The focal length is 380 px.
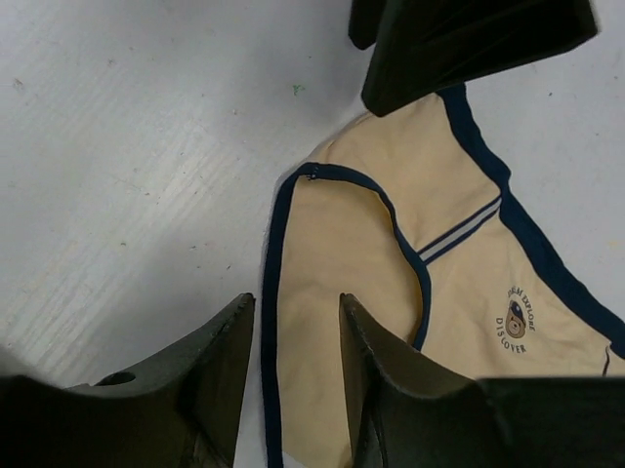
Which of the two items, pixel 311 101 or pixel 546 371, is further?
pixel 546 371

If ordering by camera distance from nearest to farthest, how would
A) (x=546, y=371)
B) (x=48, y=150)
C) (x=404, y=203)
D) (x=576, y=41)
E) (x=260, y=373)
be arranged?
(x=576, y=41) → (x=48, y=150) → (x=260, y=373) → (x=404, y=203) → (x=546, y=371)

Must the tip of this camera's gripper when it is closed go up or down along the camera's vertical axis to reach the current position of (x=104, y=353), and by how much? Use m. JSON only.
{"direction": "down", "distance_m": 0.023}

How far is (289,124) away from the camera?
18.0 cm

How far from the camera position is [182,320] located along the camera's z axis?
0.163 m

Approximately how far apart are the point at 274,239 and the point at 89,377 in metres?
0.094

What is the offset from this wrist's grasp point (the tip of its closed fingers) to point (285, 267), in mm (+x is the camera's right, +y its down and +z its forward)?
(-7, -10, 31)

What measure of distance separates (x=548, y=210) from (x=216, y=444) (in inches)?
9.26

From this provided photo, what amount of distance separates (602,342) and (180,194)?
275 millimetres

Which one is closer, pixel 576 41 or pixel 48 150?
pixel 576 41

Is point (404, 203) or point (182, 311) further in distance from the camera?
point (404, 203)

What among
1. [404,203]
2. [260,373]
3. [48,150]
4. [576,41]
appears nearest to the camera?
[576,41]

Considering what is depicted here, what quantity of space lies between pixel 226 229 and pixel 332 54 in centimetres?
10.2

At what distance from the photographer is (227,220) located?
170 mm

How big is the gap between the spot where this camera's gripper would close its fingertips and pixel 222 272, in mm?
42

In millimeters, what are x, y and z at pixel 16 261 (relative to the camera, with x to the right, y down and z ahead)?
(-115, 9, 143)

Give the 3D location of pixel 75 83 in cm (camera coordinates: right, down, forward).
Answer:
(-9.7, -6.1, 15.0)

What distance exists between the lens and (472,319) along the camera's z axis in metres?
0.216

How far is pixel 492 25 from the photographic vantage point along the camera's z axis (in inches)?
4.84

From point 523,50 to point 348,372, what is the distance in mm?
119

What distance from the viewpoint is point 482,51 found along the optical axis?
0.438ft

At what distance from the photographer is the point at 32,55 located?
0.145 m

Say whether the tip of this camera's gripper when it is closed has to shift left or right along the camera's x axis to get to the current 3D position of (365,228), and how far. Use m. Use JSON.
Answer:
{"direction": "right", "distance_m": 0.032}

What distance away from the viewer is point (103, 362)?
0.153 meters

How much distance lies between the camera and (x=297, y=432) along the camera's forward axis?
7.10 inches

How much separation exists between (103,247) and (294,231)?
0.081 m

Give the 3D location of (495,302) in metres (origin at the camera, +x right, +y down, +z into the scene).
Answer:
(0.104, 0.038, 0.222)
